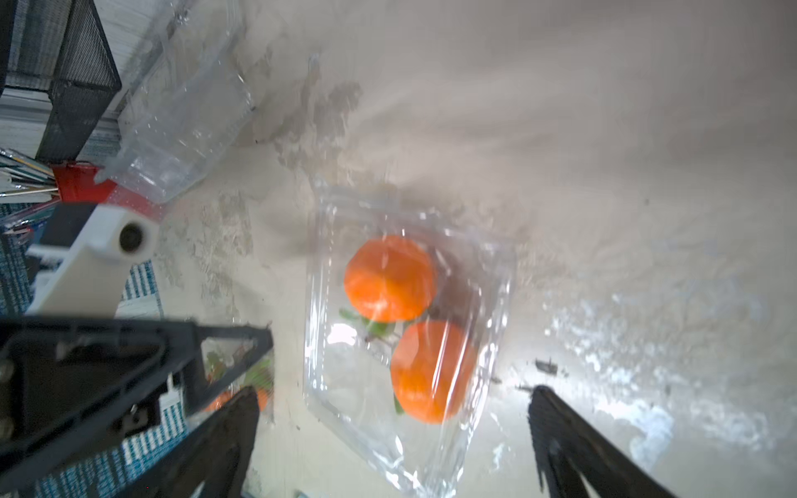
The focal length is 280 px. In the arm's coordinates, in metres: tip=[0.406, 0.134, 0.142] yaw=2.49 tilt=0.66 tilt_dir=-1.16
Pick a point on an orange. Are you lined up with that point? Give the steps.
Orange: at (433, 364)
Where the gripper would land if lowered straight down: (496, 298)
Offset right in the picture ≈ -0.032 m
Offset up in the picture ≈ -0.042 m
Picture right, in the arm's axes = (cos(yaw), sin(yaw)) = (cos(2.49), sin(2.49)) = (-0.795, 0.606)
Picture up, in the arm's axes = (-sin(yaw), cos(yaw)) = (-0.606, -0.795)
Move = offset right · picture right + offset up · picture up = -0.032 · (-0.795, 0.606) + (-0.042) · (-0.606, -0.795) = (0.051, 0.014) m
Target = tip + move = (0.406, 0.134) + (0.051, 0.014) = (0.457, 0.148) m
Length of the move = √(0.051² + 0.014²) = 0.053 m
Lined up (within 0.02 m)? 0.053 ≥ 0.02, so no
